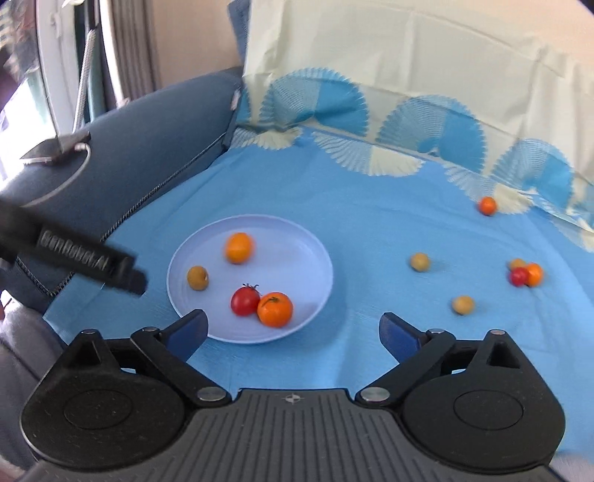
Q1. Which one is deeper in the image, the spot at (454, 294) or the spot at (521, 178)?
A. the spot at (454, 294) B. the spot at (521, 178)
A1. B

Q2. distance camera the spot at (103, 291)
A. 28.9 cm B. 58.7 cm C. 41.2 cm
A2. A

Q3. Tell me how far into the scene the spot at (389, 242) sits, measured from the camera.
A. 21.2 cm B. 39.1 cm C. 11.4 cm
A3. B

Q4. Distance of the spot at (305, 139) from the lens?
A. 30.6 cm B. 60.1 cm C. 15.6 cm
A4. B

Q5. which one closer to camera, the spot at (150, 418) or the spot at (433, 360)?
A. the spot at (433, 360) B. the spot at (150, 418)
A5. B

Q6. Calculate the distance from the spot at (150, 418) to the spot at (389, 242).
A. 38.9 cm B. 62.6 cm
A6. A

